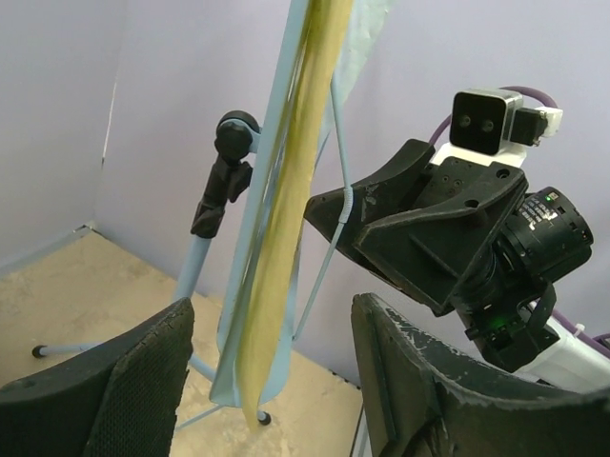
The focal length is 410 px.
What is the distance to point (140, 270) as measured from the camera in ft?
2.90

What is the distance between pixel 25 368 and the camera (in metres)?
0.62

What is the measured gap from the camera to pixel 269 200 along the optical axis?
15.4 centimetres

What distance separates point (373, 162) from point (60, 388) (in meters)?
0.68

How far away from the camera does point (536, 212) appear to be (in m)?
0.31

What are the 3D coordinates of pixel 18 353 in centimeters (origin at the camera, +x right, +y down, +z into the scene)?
(-45.3, 19.8, 63.4)

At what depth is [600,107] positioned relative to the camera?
58.0 cm

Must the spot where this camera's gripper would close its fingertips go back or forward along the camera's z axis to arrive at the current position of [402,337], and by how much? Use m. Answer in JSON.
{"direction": "back", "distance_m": 0.049}

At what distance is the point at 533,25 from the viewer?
1.870 ft

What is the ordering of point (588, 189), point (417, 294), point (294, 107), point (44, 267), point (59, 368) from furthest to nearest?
point (44, 267)
point (588, 189)
point (417, 294)
point (294, 107)
point (59, 368)

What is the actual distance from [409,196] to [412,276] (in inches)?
2.79

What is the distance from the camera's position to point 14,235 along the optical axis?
0.75 metres

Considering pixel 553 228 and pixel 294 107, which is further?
pixel 553 228

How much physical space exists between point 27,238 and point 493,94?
84.4cm

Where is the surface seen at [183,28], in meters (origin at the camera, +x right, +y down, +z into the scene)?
(-0.214, -0.353, 0.718)

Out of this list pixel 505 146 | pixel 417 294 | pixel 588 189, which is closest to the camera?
pixel 417 294

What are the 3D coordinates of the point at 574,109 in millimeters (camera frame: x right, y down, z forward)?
(388, -171, 591)

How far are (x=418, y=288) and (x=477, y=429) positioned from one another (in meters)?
0.19

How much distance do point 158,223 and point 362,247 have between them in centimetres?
77.8

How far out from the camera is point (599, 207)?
0.63 metres

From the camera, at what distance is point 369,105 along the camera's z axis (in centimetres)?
67.6

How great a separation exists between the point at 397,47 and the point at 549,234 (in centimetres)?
43.9

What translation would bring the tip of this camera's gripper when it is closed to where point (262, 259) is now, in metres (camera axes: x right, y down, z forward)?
(-0.008, -0.014, 0.015)

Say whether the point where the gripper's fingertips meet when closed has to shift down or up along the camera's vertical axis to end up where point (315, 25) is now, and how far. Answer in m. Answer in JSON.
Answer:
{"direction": "up", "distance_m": 0.090}

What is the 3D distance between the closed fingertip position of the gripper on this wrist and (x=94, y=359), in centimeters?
7.1

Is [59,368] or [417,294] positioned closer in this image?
[59,368]

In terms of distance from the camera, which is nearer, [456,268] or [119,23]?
[456,268]
